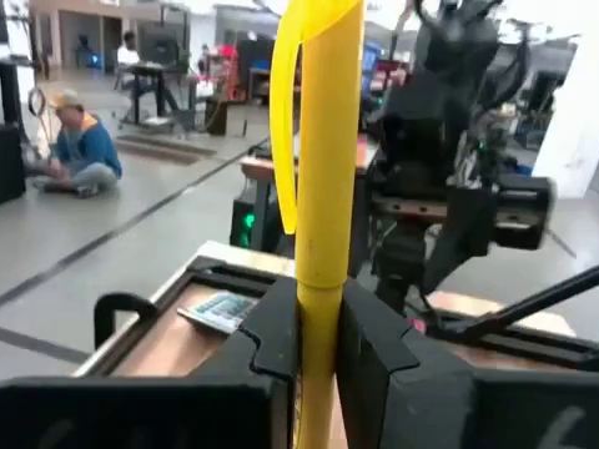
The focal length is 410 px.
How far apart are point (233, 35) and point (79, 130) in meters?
2.793

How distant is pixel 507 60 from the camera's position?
0.324 m

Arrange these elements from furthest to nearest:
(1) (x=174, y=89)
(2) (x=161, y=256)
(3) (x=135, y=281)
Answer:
(1) (x=174, y=89)
(2) (x=161, y=256)
(3) (x=135, y=281)

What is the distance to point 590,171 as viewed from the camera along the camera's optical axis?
4.781 metres

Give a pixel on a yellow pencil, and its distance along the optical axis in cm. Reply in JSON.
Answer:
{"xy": [317, 149], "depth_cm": 7.8}

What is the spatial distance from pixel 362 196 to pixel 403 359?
0.286 metres

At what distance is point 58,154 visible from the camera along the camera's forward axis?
348.8cm

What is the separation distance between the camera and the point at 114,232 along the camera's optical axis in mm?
2925

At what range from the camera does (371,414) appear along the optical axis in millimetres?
72

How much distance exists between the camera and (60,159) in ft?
11.513

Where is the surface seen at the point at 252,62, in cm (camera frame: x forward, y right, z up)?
(545.7, -63.8, 219.0)

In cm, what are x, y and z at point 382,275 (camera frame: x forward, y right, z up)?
(69.4, 14.0, -8.6)

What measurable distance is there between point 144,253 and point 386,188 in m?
2.638

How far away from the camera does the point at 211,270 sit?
78.1 cm

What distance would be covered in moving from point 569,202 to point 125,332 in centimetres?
572.3

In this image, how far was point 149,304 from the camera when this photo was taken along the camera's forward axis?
0.610 meters

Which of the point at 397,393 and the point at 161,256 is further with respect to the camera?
the point at 161,256

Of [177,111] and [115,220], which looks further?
[177,111]
